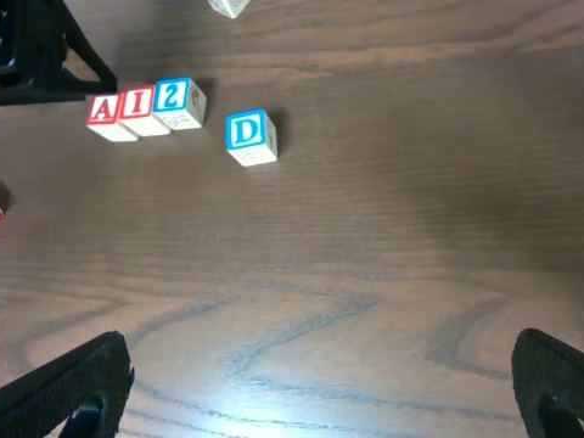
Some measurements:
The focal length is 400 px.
Compute the depth of the spot at pixel (124, 372) in camera coordinates. In millimeters, please.
Looks like 98 mm.
What is the depth value of the spot at pixel (397, 130) (millimeters)?
Maybe 290 mm.
Measure the straight-line distance from the spot at pixel (5, 151) to the spot at pixel (181, 291). In millimeters, please.
241 mm or so.
Could you estimate how far the spot at pixel (83, 279) is from the camera (millimeters)?
330 mm, roughly.
Is the spot at pixel (5, 151) at a shallower depth than the spot at pixel (181, 291)? Yes or no?
No.
Straight-line distance, the spot at pixel (212, 118) to the spot at pixel (124, 372) (millimeters)?
My estimate is 270 mm.
How far into the scene is the spot at pixel (102, 398), counting from the camera (millimeters)?
Roughly 89 mm from the viewpoint.
